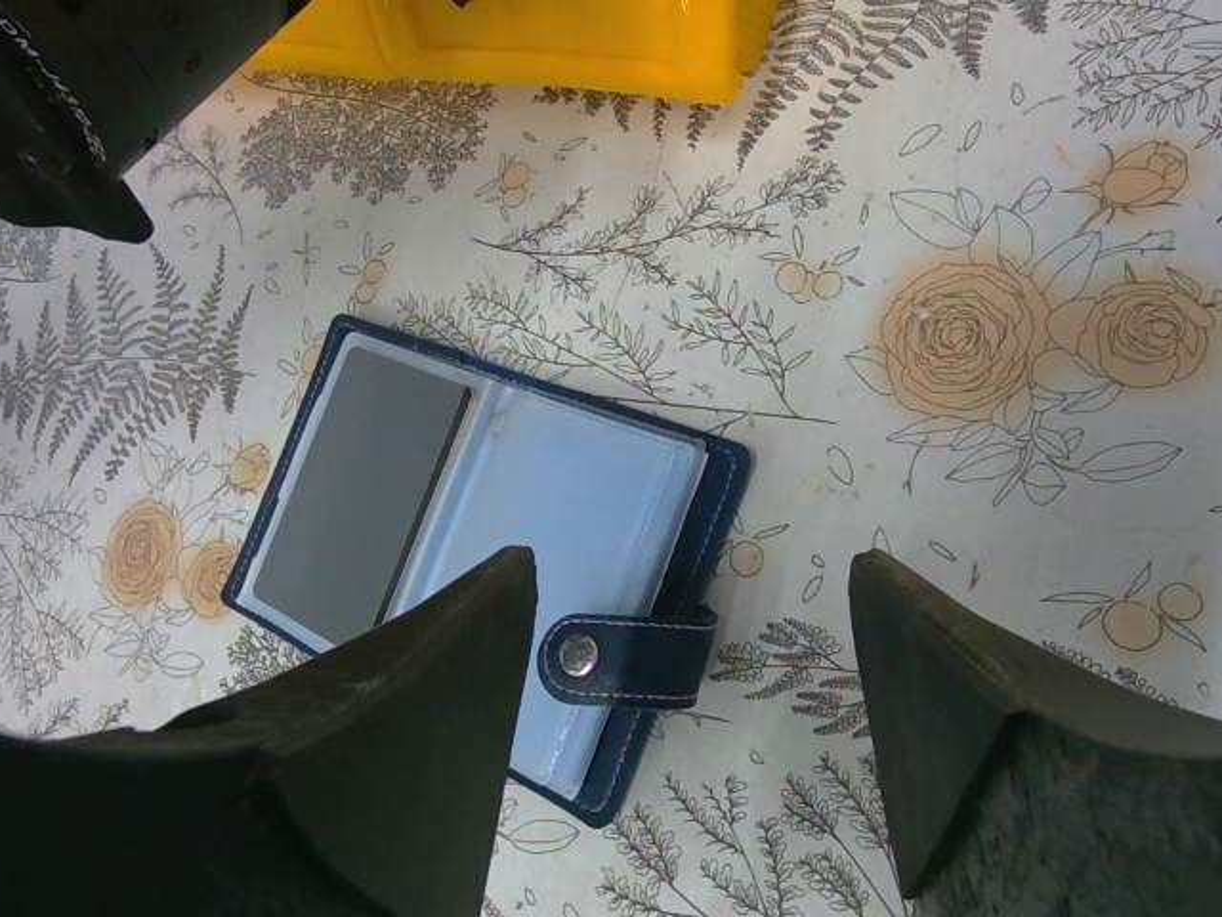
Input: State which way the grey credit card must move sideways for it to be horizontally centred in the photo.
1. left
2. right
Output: 2
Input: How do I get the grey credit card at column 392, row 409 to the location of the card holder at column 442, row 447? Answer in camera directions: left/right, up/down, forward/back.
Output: 1.8 cm to the right / 1.2 cm down / 1.0 cm back
